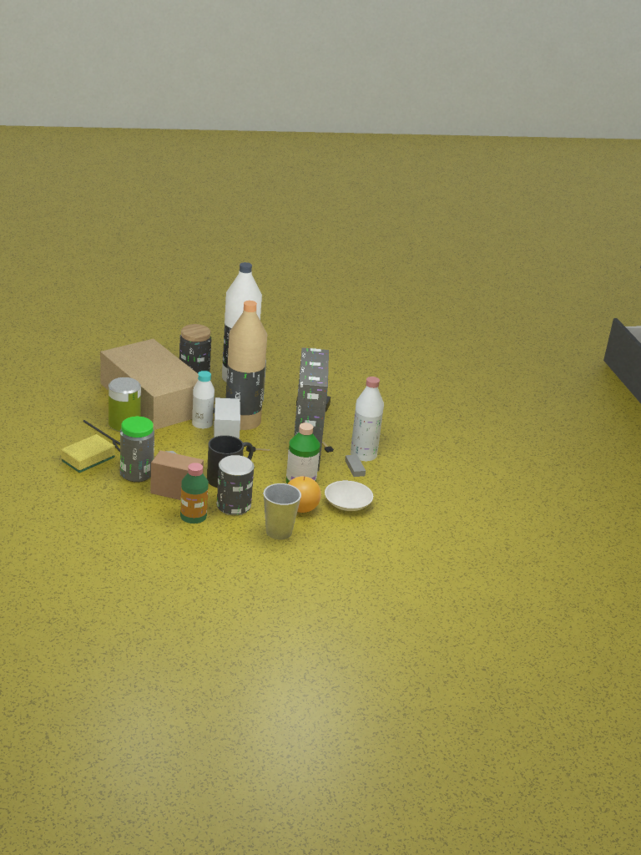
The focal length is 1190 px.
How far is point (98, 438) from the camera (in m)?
2.69
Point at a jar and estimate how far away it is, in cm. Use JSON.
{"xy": [136, 448], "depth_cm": 255.7}
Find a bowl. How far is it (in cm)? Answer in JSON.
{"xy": [349, 495], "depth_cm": 263.0}
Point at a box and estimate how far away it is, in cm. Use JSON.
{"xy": [312, 392], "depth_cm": 260.3}
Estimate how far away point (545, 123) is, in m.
5.09
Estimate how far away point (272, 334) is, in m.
3.28
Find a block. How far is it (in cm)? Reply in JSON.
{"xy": [169, 473], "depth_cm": 253.6}
